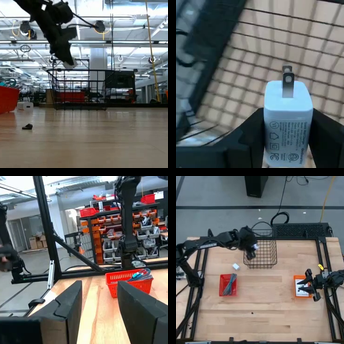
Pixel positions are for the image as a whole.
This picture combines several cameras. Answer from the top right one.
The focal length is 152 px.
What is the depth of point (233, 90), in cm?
29.5
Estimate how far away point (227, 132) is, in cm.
27.1
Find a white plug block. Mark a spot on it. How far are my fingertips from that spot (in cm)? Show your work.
Where the fingertips would meet: pixel (283, 112), depth ≈ 11.0 cm
White plug block: pixel (287, 116), depth ≈ 7.9 cm
Ahead = object depth − fingertip depth = 7.9 − 11.0 = -3.1 cm
Right of the fingertips ≈ 0.0 cm
Down from the fingertips ≈ -0.3 cm
Total distance = √(ahead² + right² + down²) = √((-3.1)² + 0.0² + (-0.3)²) = 3.1 cm
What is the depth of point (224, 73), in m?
0.31
